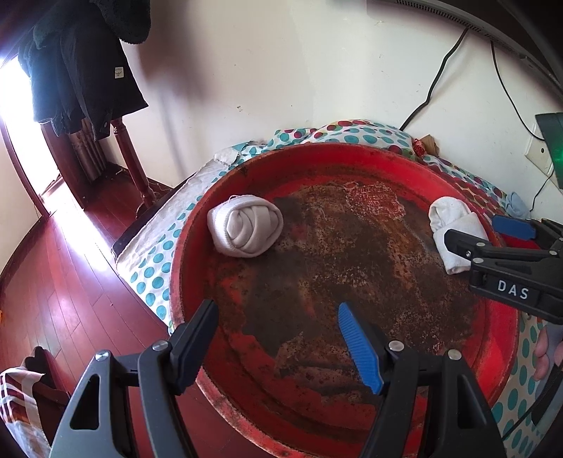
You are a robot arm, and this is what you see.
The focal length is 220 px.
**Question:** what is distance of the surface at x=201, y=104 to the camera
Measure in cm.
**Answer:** 59.3 cm

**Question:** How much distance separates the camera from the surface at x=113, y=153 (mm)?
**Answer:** 1466 mm

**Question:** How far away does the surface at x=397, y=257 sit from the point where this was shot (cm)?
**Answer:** 18.4 cm

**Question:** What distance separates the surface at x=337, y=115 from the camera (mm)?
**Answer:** 420 mm

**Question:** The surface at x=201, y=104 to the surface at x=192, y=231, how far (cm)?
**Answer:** 66.3 cm

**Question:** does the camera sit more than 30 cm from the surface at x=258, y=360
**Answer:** no

